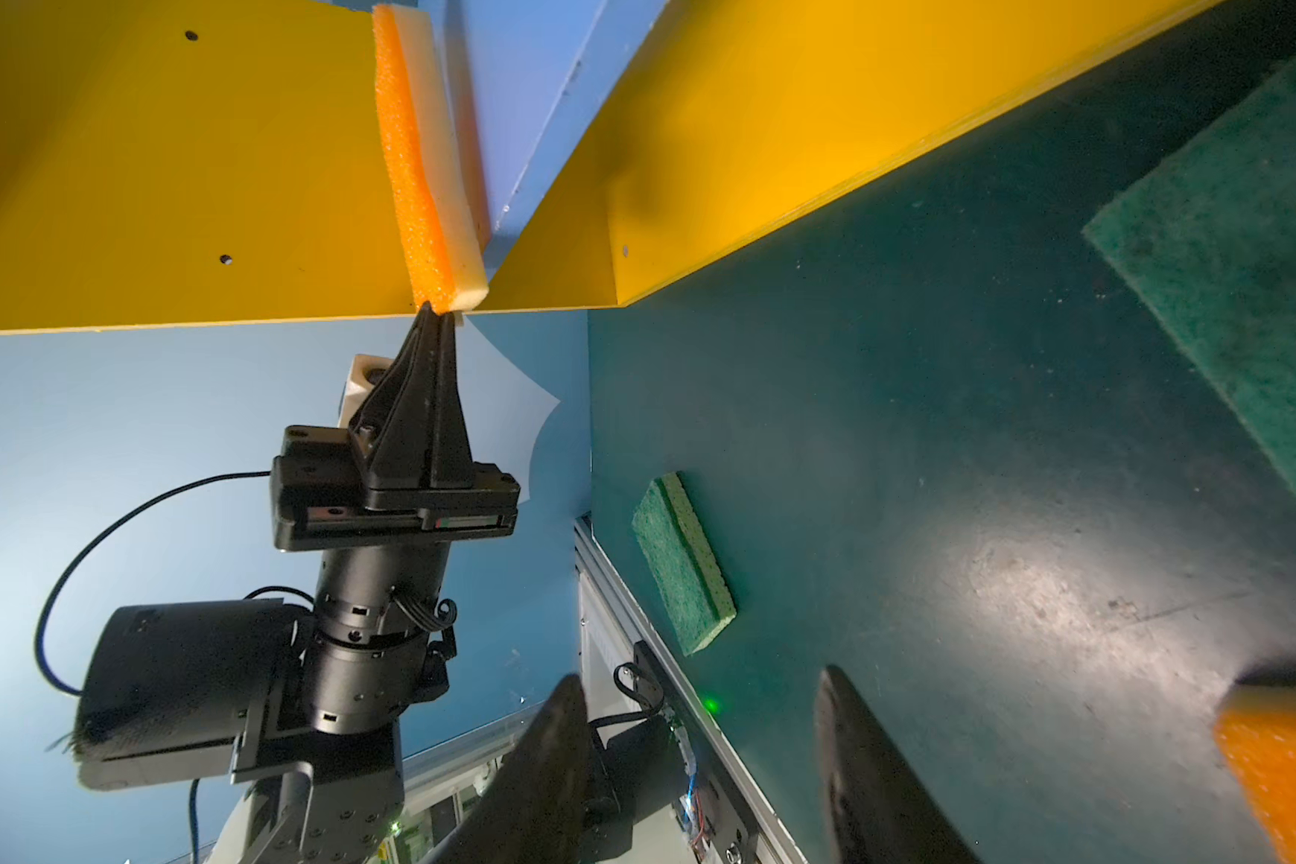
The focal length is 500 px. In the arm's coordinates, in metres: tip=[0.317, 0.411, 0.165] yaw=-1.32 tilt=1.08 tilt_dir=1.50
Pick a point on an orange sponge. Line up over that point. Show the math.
Orange sponge: at (1285, 752)
Going straight down, the gripper lands at: (1073, 524)
Error right in the image ≈ 0.054 m
Error up in the image ≈ -0.030 m
Image right, in the arm's axes = (cos(yaw), sin(yaw)) = (cos(-1.32), sin(-1.32)) = (0.248, -0.969)
Image up, in the arm's axes = (-sin(yaw), cos(yaw)) = (0.969, 0.248)
Move = error right × image right + error up × image up = 0.054 × (0.248, -0.969) + (-0.030) × (0.969, 0.248) = (-0.016, -0.060) m
New position = tip + move = (0.317, 0.411) + (-0.016, -0.060) = (0.301, 0.351) m
Length of the move = √((-0.016)² + (-0.060)²) = 0.062 m
Lined up before the move (within 0.02 m)? 0.062 ≥ 0.02, so no
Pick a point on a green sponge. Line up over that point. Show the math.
Green sponge: at (699, 603)
Going straight down, the gripper lands at: (1073, 524)
Error right in the image ≈ -0.212 m
Error up in the image ≈ -0.129 m
Image right, in the arm's axes = (cos(yaw), sin(yaw)) = (cos(-1.32), sin(-1.32)) = (0.248, -0.969)
Image up, in the arm's axes = (-sin(yaw), cos(yaw)) = (0.969, 0.248)
Move = error right × image right + error up × image up = -0.212 × (0.248, -0.969) + (-0.129) × (0.969, 0.248) = (-0.178, 0.173) m
New position = tip + move = (0.317, 0.411) + (-0.178, 0.173) = (0.139, 0.584) m
Length of the move = √((-0.178)² + 0.173²) = 0.248 m
Lined up before the move (within 0.02 m)? 0.248 ≥ 0.02, so no
